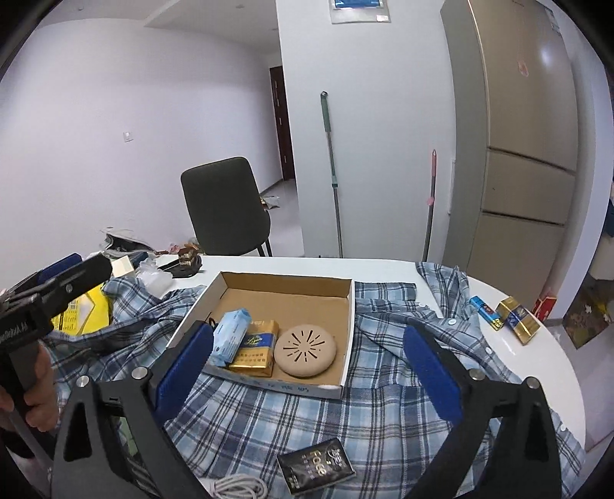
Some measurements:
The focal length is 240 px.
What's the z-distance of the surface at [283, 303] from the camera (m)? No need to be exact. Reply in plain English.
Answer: Depth: 0.4 m.
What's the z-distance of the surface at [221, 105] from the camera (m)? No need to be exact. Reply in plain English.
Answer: Depth: 2.3 m.
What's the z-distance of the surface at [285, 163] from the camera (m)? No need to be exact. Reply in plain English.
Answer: Depth: 4.0 m.
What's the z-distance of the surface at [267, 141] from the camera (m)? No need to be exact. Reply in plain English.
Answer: Depth: 3.5 m.
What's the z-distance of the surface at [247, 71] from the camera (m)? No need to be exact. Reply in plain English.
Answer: Depth: 2.6 m.
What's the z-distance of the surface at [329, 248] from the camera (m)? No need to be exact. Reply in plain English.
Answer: Depth: 1.6 m.
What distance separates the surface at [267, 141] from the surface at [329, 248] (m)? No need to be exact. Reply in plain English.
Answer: 2.8 m
